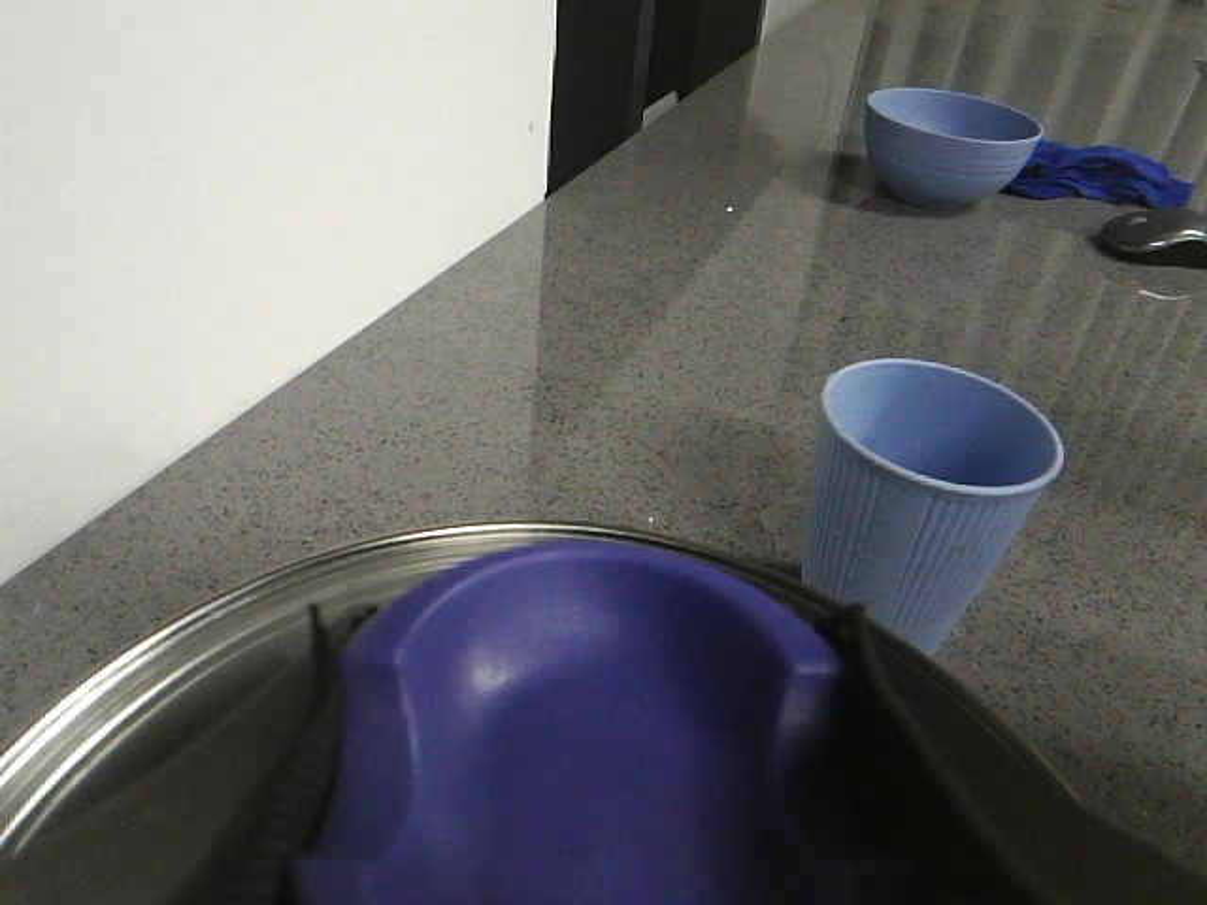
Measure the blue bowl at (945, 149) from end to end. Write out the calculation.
True size ≈ 12.4 cm
Edges: (866, 137), (1024, 163)
Size in the image = √((1024 - 866)² + (163 - 137)²) = 160 px
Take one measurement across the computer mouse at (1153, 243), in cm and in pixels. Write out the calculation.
True size ≈ 4.3 cm
Edges: (1153, 210), (1153, 263)
Size in the image = 263 - 210 = 53 px
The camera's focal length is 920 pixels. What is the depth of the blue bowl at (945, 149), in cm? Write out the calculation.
Distance = focal length × true size / size in the image = 920 × 12.4 / 160 = 71.3 cm
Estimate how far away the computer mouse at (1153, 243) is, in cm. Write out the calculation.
Distance = focal length × true size / size in the image = 920 × 4.3 / 53 = 74.6 cm
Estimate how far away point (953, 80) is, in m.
1.18
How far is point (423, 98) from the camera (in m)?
0.53
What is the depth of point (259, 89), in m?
0.41
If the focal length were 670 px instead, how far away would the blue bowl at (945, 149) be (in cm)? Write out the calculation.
Distance = focal length × true size / size in the image = 670 × 12.4 / 160 = 51.9 cm
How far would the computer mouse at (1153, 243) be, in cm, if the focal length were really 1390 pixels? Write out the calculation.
Distance = focal length × true size / size in the image = 1390 × 4.3 / 53 = 112.8 cm
